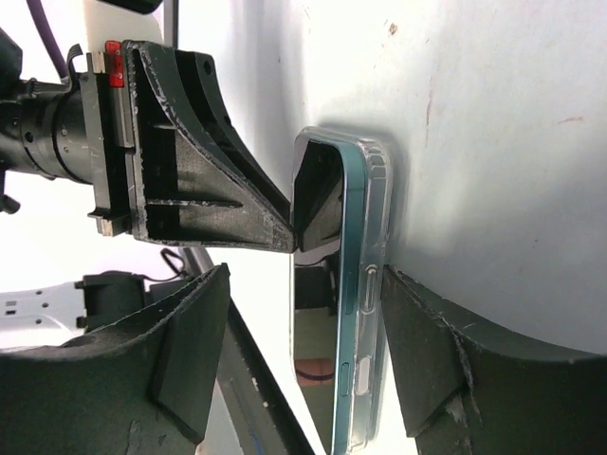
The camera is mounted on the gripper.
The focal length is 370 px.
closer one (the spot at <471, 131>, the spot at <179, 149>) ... The spot at <471, 131>
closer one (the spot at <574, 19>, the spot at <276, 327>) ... The spot at <574, 19>
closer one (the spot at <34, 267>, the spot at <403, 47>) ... The spot at <403, 47>
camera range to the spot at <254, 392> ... 344mm
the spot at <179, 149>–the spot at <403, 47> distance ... 118mm
